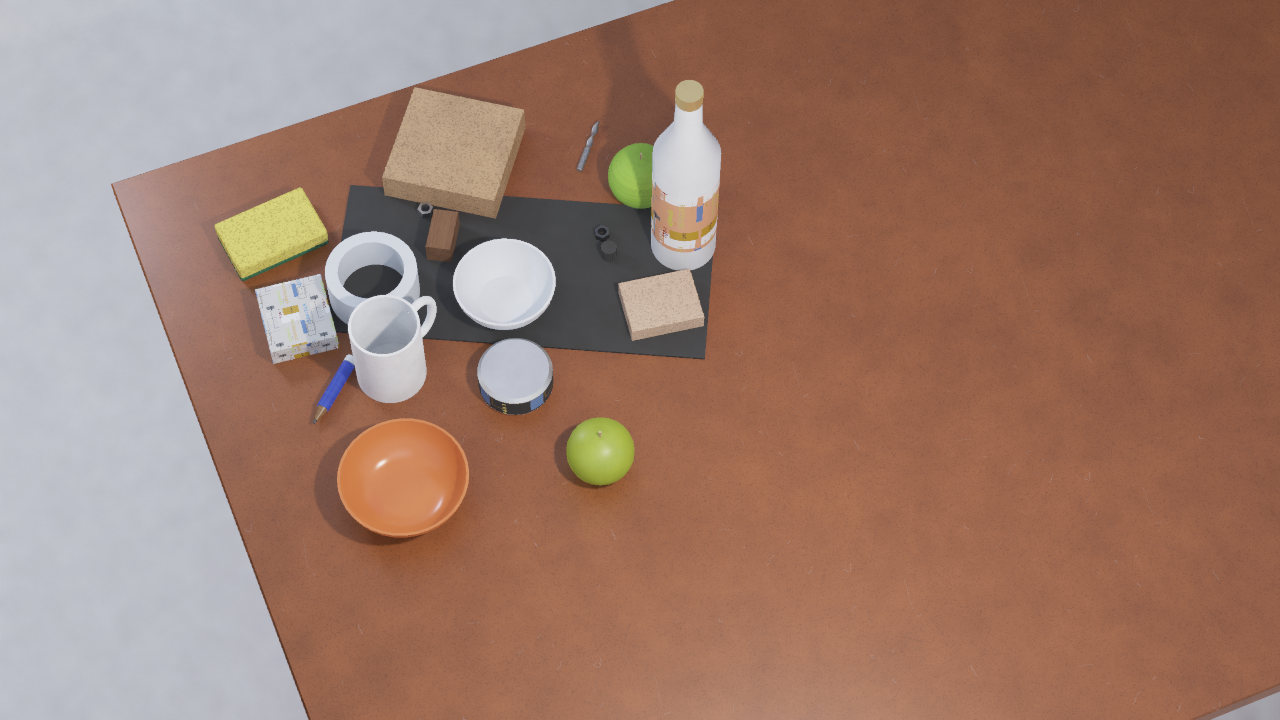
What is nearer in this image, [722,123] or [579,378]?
[579,378]

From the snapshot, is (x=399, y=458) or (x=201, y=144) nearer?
(x=399, y=458)

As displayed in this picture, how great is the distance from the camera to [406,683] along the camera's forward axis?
2.597 meters

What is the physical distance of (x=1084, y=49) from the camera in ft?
9.916

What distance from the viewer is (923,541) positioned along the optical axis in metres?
2.685

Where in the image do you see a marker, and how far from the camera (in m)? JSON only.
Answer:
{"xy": [334, 387], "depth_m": 2.760}

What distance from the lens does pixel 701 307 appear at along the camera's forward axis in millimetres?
2804

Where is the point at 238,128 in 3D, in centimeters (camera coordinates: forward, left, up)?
(390.2, 64.0, 36.9)

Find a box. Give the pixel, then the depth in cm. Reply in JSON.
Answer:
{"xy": [661, 304], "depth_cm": 280.5}

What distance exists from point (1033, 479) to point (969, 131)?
18.66 inches

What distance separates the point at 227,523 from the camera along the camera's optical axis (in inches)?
139.88

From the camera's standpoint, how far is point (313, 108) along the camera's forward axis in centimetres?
392.3

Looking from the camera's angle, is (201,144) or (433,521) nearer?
(433,521)

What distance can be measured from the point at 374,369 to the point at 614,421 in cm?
27.2

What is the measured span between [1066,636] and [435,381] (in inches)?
29.85

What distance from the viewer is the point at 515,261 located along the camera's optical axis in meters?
2.839

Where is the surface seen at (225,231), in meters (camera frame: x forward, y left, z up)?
(2.849, 0.483, 0.150)

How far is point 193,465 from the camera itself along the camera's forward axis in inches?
141.72

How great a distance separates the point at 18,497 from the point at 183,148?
0.646 metres
